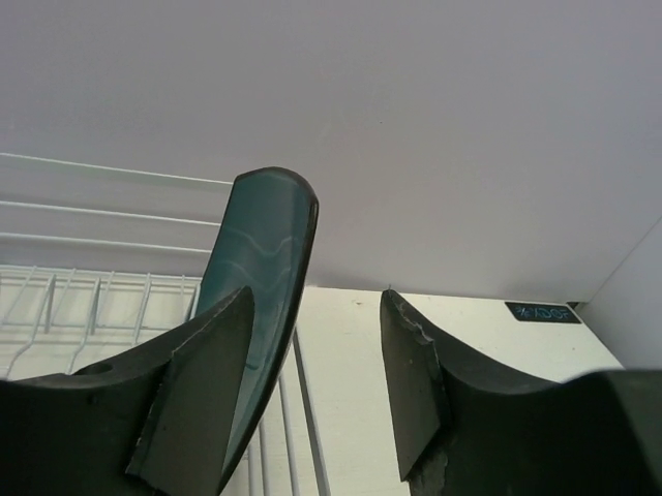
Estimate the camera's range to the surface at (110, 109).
30.7 centimeters.
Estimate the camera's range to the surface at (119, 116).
31.1 centimeters.
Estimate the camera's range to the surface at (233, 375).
12.3 centimeters.
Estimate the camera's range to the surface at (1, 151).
31.1 centimeters.
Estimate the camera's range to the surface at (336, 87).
33.2 centimeters.
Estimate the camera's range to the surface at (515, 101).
36.8 centimeters.
